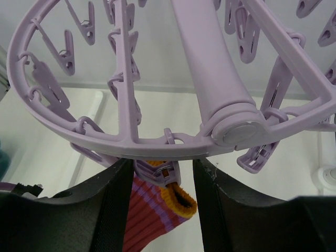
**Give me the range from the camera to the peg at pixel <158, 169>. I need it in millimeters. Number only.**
141

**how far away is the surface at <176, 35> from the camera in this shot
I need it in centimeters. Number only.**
53.2

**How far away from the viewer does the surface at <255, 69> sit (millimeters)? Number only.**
578

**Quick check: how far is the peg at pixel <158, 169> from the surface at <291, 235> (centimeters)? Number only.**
10.7

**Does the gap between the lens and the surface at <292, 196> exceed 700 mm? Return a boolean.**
false

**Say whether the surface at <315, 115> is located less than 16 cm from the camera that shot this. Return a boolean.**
true

